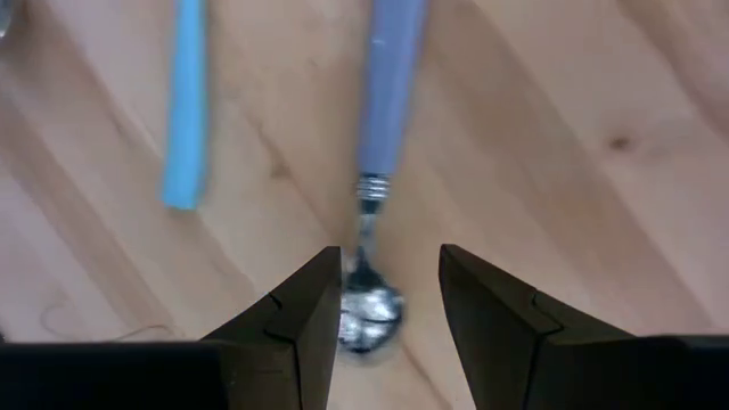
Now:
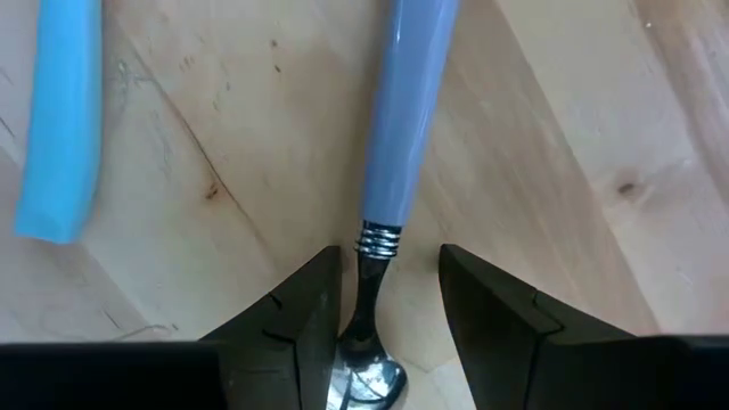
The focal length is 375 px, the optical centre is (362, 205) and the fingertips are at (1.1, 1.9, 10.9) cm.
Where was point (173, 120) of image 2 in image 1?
[249, 125]
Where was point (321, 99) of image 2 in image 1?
[345, 97]
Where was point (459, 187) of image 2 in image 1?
[459, 152]
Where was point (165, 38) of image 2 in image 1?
[243, 69]
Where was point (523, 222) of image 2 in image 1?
[521, 180]
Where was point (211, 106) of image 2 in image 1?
[273, 111]
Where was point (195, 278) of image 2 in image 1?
[267, 236]
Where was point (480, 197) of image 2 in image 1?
[479, 159]
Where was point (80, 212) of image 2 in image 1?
[197, 187]
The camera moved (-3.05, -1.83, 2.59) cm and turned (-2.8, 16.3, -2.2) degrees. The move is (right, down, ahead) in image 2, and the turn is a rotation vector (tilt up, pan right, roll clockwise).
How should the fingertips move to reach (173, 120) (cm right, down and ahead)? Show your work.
Same point in image 1: (249, 125)
Lens distortion: small
Without the rotation = (249, 125) rotated by (2.8, -16.3, 2.2) degrees = (120, 85)
Shift in x = 120 − 173 = -53 px
Pixels from centre = 120 − 362 = -242 px
Depth = (focal length × move right − pixels from centre × move ahead) / shift = (375 × (-3.05) − (-242) × 2.59) / (-53) = (-1143.75 − (-626.78)) / (-53) = -516.97 / (-53) = 9.8 cm
Right of the camera = (x − centre x) × depth / focal length = (173 − 362) × 9.8 / 375 = -4.9 cm
Down from the camera = (y − centre y) × depth / focal length = (120 − 205) × 9.8 / 375 = -2.2 cm
From the fingertips = (right, down, depth) − fingertips = (-4.9, -2.2, 9.8) − (1.1, 1.9, 10.9) = (-6.0, -4.1, -1.1) cm
Between the fingers? no
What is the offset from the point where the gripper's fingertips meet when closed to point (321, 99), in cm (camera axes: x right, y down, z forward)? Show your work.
Same point in image 1: (345, 97)
Lens distortion: small
Without the rotation = (345, 97) rotated by (2.8, -16.3, 2.2) degrees = (237, 67)
Shift in x = 237 − 321 = -84 px
Pixels from centre = 237 − 362 = -125 px
Depth = (focal length × move right − pixels from centre × move ahead) / shift = (375 × (-3.05) − (-125) × 2.59) / (-84) = (-1143.75 − (-323.75)) / (-84) = -820 / (-84) = 9.8 cm
Right of the camera = (x − centre x) × depth / focal length = (321 − 362) × 9.8 / 375 = -1.1 cm
Down from the camera = (y − centre y) × depth / focal length = (99 − 205) × 9.8 / 375 = -2.8 cm
From the fingertips = (right, down, depth) − fingertips = (-1.1, -2.8, 9.8) − (1.1, 1.9, 10.9) = (-2.2, -4.7, -1.1) cm
Between the fingers? no
